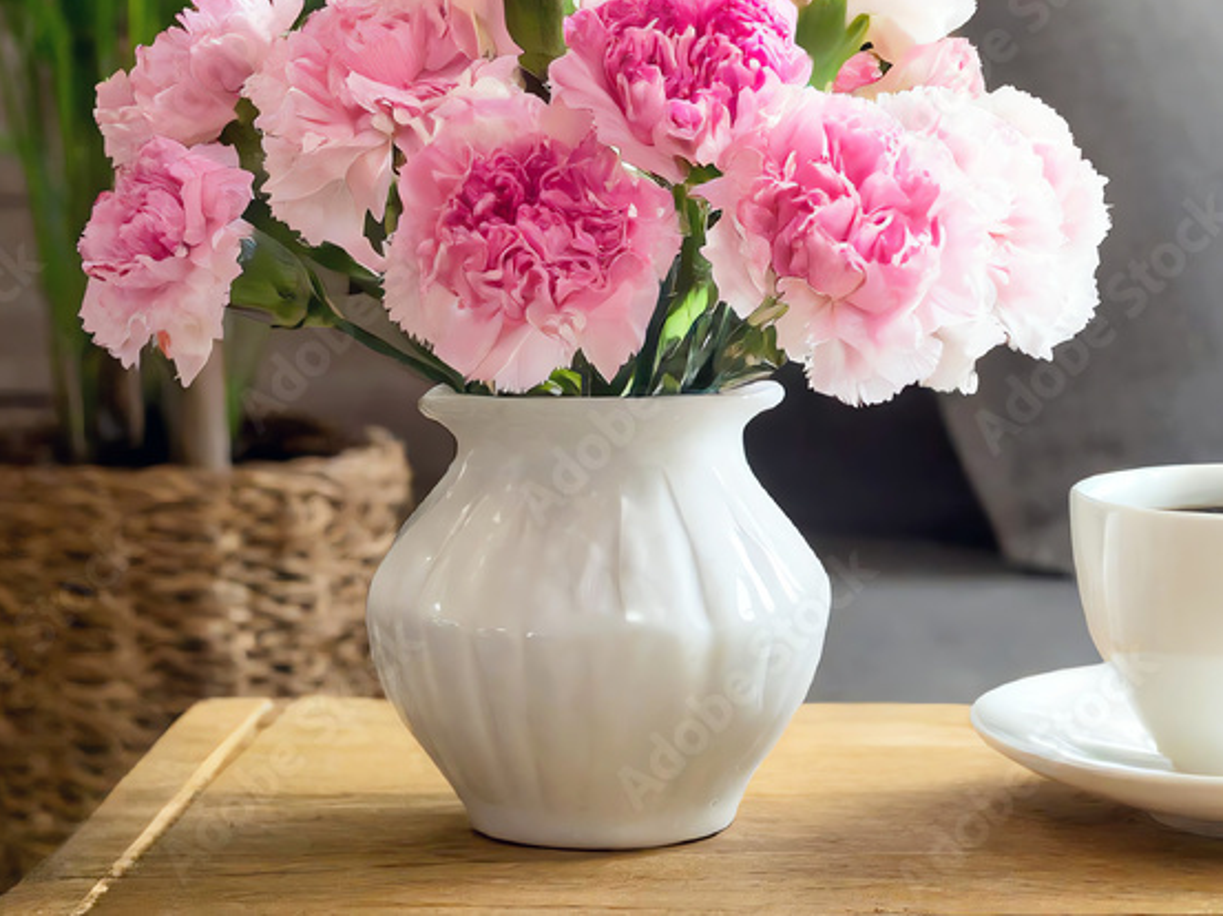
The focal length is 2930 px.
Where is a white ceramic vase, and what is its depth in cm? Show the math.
Location: (598, 618)
Edges: (584, 848), (615, 401)
Apparent span = √((615 − 584)² + (848 − 401)²) = 448 px
Real span ≈ 11.0 cm
Depth = focal length × real span ÷ apparent span = 2930 × 11.0 ÷ 448 = 71.9 cm
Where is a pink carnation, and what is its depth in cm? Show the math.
Location: (848, 244)
Edges: (775, 118), (925, 377)
Apparent span = √((925 − 775)² + (377 − 118)²) = 299 px
Real span ≈ 6.7 cm
Depth = focal length × real span ÷ apparent span = 2930 × 6.7 ÷ 299 = 65.7 cm
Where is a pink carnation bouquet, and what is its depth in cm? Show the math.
Location: (593, 160)
Edges: (107, 142), (1098, 178)
Apparent span = √((1098 − 107)² + (178 − 142)²) = 992 px
Real span ≈ 23.0 cm
Depth = focal length × real span ÷ apparent span = 2930 × 23.0 ÷ 992 = 67.9 cm
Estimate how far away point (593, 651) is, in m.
0.704
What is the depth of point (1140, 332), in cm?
109.2
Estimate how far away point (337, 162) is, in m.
0.677
